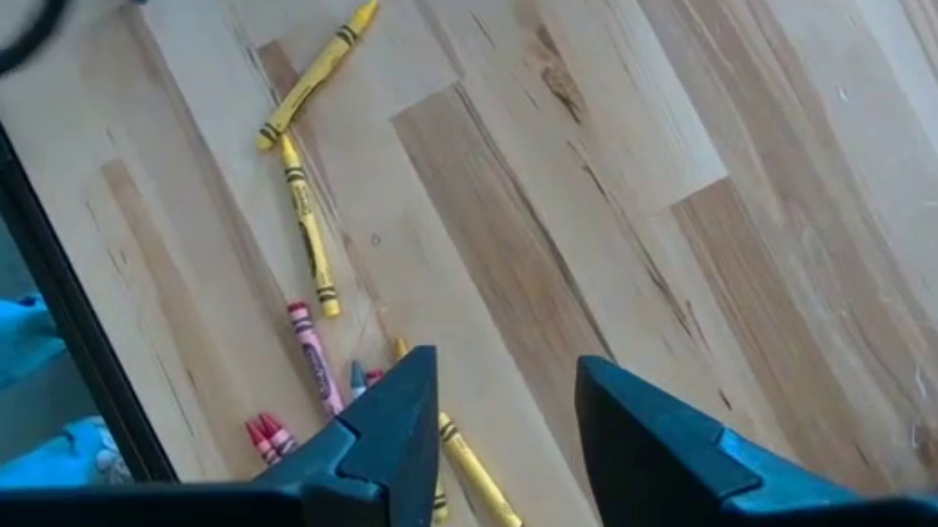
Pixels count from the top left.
<question>How distant is the yellow crayons @ (297, 100) from the gripper fingertips?
Options: 0.234 meters | 0.504 meters</question>
<answer>0.234 meters</answer>
